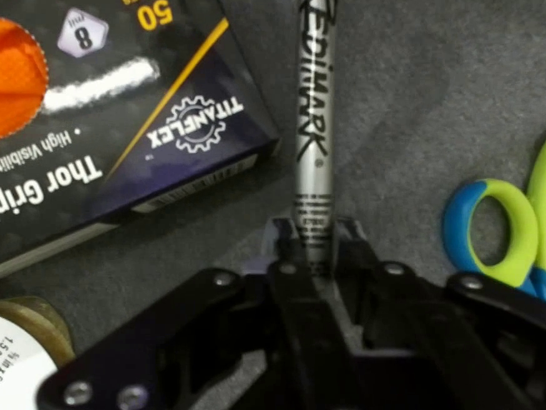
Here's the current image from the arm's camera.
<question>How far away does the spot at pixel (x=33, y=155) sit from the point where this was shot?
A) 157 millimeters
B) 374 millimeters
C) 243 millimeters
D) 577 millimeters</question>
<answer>A</answer>
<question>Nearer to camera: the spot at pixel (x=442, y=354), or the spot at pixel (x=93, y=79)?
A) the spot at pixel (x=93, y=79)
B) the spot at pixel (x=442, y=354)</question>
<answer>B</answer>
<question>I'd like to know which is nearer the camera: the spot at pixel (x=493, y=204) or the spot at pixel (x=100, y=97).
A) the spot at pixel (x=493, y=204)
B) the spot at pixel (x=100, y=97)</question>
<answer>B</answer>
